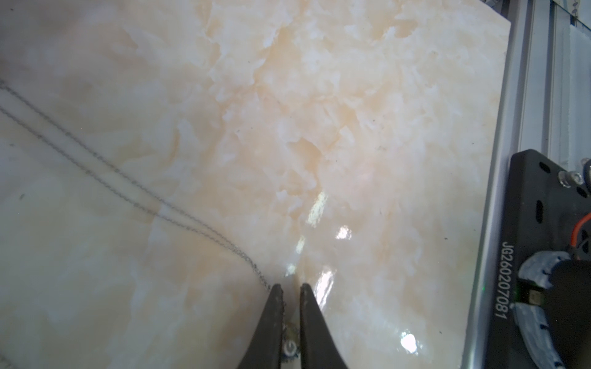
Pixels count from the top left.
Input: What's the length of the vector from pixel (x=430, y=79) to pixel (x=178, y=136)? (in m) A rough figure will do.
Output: Around 0.18 meters, point to point.
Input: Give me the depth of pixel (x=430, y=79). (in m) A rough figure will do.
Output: That's 0.16 meters.
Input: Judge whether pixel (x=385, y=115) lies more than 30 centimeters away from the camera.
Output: No.
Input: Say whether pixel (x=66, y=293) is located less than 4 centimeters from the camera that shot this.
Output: No.
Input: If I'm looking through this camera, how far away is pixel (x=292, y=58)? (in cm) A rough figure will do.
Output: Its depth is about 13 centimeters.
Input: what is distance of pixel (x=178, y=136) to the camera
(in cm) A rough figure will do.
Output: Pixel (x=178, y=136) sits about 11 centimeters away.
